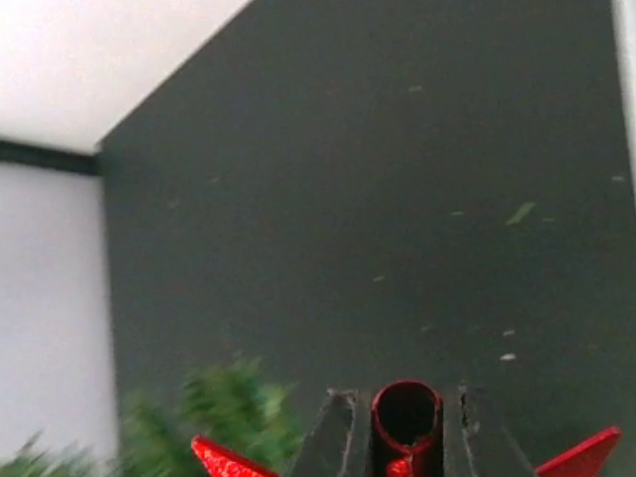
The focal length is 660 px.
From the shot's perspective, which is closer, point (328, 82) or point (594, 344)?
point (594, 344)

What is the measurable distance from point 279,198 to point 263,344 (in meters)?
0.151

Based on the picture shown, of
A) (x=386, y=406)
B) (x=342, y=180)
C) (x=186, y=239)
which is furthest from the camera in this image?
(x=186, y=239)

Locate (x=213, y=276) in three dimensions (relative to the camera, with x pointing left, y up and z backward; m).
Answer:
(0.117, -0.042, -0.779)

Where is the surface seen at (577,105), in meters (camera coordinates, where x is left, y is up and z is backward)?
(-0.190, 0.097, -0.462)

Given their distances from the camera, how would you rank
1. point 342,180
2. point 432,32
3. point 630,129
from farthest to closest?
point 342,180 → point 432,32 → point 630,129

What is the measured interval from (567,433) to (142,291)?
597 mm

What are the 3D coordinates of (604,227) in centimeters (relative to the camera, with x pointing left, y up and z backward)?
(-19.9, 0.7, -44.2)

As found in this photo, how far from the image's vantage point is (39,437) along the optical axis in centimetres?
90.3

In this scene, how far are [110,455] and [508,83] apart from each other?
758mm

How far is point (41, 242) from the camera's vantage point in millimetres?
994

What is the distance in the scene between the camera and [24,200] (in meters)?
0.998

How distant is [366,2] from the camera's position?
24.96 inches

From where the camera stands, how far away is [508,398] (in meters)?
0.488

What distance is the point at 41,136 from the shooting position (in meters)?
1.001

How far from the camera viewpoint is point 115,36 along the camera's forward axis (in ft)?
2.664

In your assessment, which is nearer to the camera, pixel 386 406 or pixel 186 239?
pixel 386 406

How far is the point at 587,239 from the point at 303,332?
1.000 ft

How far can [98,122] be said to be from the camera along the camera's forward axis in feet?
3.246

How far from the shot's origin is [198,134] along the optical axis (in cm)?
83.3

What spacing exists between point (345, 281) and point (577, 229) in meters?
0.233

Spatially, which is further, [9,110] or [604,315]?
[9,110]

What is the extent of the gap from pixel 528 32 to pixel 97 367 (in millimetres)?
760
